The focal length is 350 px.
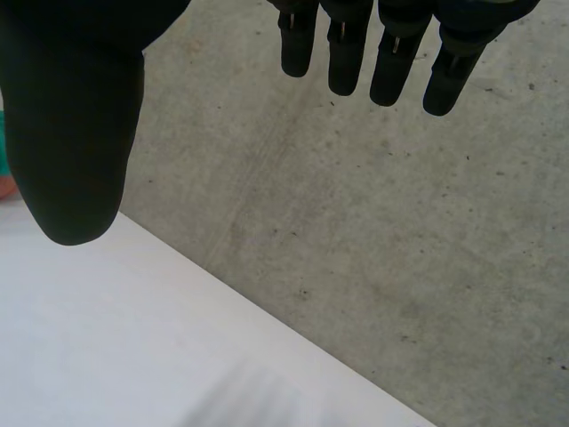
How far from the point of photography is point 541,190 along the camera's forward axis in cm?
58.2

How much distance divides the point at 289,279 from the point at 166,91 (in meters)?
0.491

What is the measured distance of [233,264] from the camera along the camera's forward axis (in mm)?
736

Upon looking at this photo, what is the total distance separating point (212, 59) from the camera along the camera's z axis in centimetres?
74.4

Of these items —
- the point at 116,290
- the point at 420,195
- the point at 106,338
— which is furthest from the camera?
the point at 420,195

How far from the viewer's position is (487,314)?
60.6 cm

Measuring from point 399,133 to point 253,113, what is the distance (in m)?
0.290

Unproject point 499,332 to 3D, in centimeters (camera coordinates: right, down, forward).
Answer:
(37.7, 21.1, 60.1)

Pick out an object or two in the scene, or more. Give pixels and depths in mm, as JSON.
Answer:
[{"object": "table", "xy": [108, 337], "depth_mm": 411}, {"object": "concrete wall", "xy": [399, 249], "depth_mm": 645}]

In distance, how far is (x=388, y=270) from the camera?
2.135 ft

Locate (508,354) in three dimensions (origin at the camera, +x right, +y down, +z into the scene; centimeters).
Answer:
(39.0, 24.8, 59.7)

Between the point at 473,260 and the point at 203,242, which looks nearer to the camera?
the point at 473,260

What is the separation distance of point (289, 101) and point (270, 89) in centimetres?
4.8

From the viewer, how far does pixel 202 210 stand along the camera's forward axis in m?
0.755

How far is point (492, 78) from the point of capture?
0.600m

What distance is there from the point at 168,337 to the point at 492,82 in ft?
2.171

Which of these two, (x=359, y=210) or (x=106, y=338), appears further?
(x=359, y=210)

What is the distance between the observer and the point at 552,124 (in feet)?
1.890
